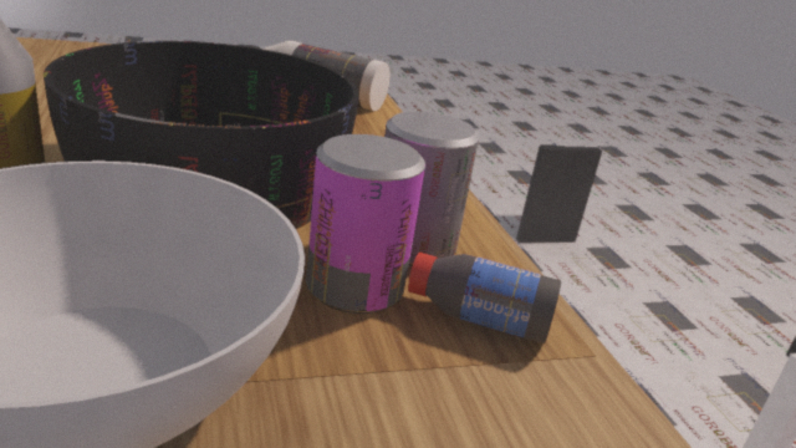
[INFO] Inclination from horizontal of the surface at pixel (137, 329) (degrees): 0
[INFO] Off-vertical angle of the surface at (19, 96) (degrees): 0
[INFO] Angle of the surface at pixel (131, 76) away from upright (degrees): 6
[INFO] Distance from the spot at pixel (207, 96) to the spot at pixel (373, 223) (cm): 34.8
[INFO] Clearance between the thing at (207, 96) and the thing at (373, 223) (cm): 3.9
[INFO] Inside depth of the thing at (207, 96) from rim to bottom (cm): 9.9
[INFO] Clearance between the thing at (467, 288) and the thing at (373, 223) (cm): 0.4
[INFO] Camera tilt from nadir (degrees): 63
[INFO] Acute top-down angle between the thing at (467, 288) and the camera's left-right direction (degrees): 18
